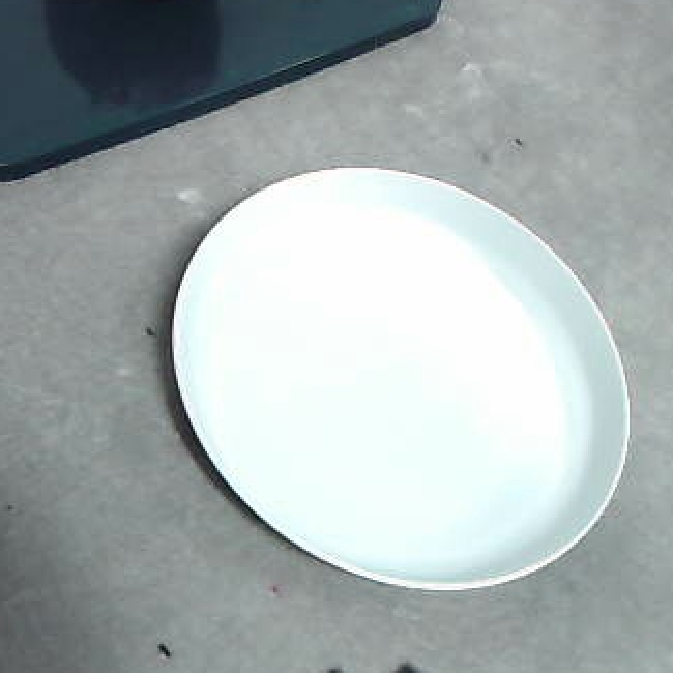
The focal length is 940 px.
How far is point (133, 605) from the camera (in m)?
0.314
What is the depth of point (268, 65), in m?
0.427
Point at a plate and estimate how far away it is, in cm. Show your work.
Pixel: (237, 415)
Edge pixels: (191, 257), (607, 500)
Size in the image = sqrt((607 - 191)^2 + (500 - 257)^2) = 482 px
Actual size: about 18.7 cm
Distance from the camera = focal length * actual size / size in the image = 940 * 18.7 / 482 = 36.5 cm
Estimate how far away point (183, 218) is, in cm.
38.4
